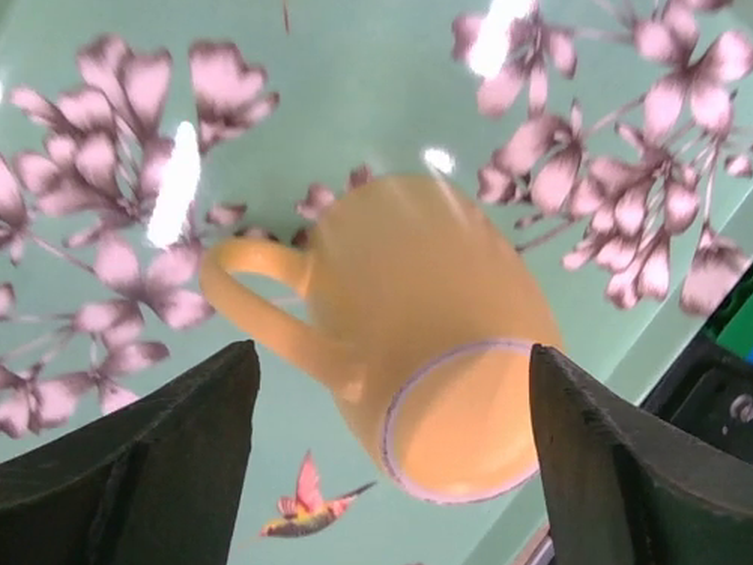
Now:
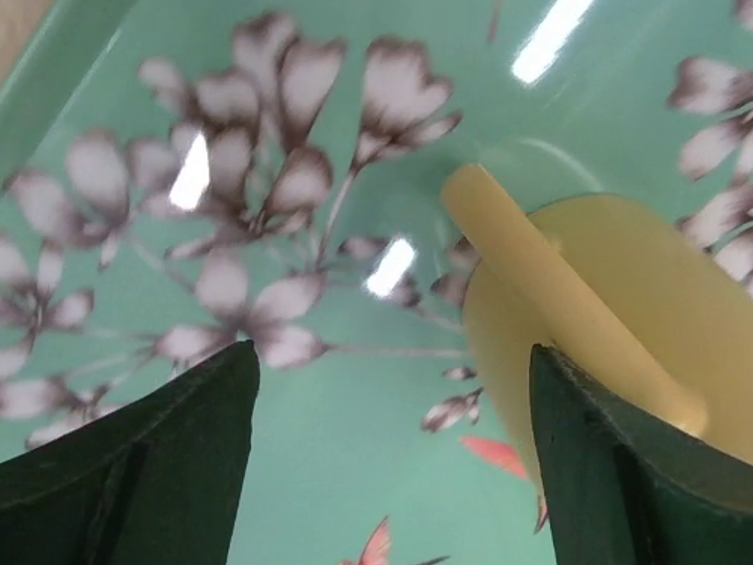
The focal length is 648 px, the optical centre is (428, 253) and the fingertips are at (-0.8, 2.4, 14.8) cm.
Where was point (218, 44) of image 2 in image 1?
[67, 68]
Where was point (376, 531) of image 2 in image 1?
[303, 465]
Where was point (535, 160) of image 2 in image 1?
[354, 120]
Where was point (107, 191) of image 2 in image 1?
[5, 199]
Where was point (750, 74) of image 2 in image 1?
[518, 21]
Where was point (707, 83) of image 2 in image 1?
[481, 35]
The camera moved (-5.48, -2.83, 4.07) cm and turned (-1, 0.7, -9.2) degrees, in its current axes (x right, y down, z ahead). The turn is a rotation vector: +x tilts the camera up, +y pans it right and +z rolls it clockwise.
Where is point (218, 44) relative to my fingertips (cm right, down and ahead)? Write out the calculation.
Match in image 1: (67, 68)
Lens distortion: small
With the camera's turn undone = (67, 68) rotated by (1, -0.7, 9.2) degrees = (90, -2)
Shift in x = 90 - 218 = -128 px
Pixels from centre = 90 - 428 = -338 px
Depth = (focal length * move right - pixels from centre * move ahead) / shift = (648 * (-5.48) - (-338) * 4.07) / (-128) = (-3551.04 - (-1375.66)) / (-128) = -2175.38 / (-128) = 17.0 cm
Right of the camera = (x - centre x) * depth / focal length = (218 - 428) * 17.0 / 648 = -5.5 cm
Down from the camera = (y - centre y) * depth / focal length = (44 - 253) * 17.0 / 648 = -5.5 cm
From the fingertips = (right, down, depth) - fingertips = (-5.5, -5.5, 17.0) - (-0.8, 2.4, 14.8) = (-4.7, -7.9, 2.2) cm
If I closed now, would that point be between the fingertips? no
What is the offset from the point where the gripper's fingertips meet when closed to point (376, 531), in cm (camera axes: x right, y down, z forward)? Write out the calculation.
Match in image 1: (303, 465)
Lens distortion: small
With the camera's turn undone = (303, 465) rotated by (1, -0.7, 9.2) degrees = (264, 430)
Shift in x = 264 - 376 = -112 px
Pixels from centre = 264 - 428 = -164 px
Depth = (focal length * move right - pixels from centre * move ahead) / shift = (648 * (-5.48) - (-164) * 4.07) / (-112) = (-3551.04 - (-667.48)) / (-112) = -2883.56 / (-112) = 25.7 cm
Right of the camera = (x - centre x) * depth / focal length = (376 - 428) * 25.7 / 648 = -2.1 cm
Down from the camera = (y - centre y) * depth / focal length = (531 - 253) * 25.7 / 648 = 11.0 cm
From the fingertips = (right, down, depth) - fingertips = (-2.1, 11.0, 25.7) - (-0.8, 2.4, 14.8) = (-1.3, 8.6, 10.9) cm
If I closed now, would that point be between the fingertips? no
